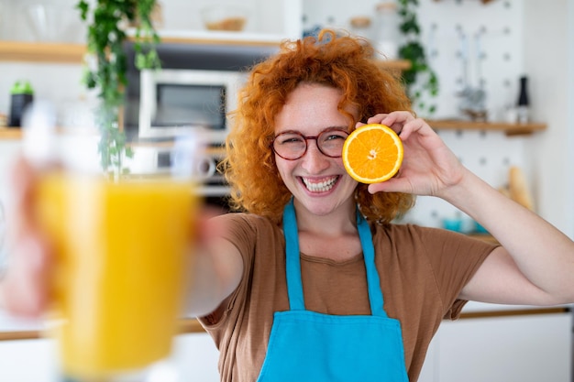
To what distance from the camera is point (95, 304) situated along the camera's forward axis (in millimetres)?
419

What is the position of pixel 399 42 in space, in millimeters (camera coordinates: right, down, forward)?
(726, -960, 3461)

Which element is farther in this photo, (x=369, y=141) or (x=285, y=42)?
(x=285, y=42)

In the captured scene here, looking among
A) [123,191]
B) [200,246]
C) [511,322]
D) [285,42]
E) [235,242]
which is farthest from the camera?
[511,322]

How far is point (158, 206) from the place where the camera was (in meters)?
0.44

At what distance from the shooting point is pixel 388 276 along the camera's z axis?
1.36 metres

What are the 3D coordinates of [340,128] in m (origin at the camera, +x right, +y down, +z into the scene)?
(0.13, -0.15, 1.29)

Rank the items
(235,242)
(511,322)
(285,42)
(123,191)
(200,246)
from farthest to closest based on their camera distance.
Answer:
(511,322), (285,42), (235,242), (200,246), (123,191)

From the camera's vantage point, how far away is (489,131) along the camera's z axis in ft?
11.9

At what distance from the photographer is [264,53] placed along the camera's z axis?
288 cm

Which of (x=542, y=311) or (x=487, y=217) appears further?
(x=542, y=311)

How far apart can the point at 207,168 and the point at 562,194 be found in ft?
7.14

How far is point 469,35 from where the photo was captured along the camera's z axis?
3621 millimetres

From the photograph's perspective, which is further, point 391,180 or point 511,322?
point 511,322

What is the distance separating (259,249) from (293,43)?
59 centimetres

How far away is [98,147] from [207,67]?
2754 mm

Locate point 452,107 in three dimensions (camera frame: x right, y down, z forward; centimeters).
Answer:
(111, -56, 360)

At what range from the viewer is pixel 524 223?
47.6 inches

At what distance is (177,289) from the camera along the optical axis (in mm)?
465

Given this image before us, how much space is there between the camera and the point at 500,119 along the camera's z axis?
12.0ft

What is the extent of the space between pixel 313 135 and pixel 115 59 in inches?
57.3

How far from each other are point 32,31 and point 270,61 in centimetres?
186

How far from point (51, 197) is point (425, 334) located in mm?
1137
